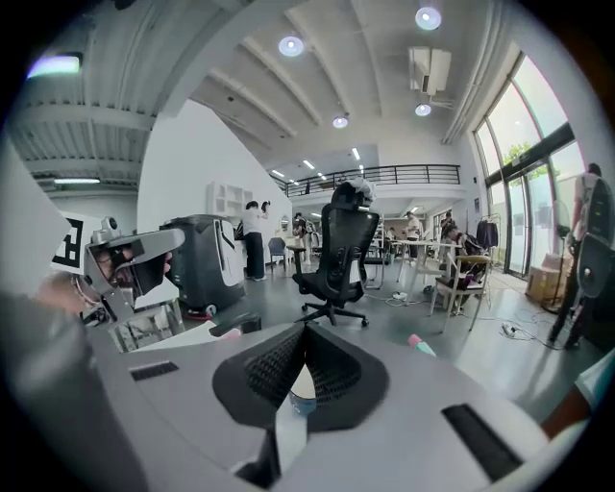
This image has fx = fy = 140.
Prompt: Estimate how far the point at (236, 138) lies from the point at (343, 240) in the physical scene.
Response: 3.71 meters

Prompt: Estimate how far the point at (385, 286) lies from the point at (424, 144) in the physical scene.
Response: 5.88 meters

Prompt: Estimate how far the point at (351, 304) lies from the point at (343, 175) in the physical scene.
Response: 6.12 meters

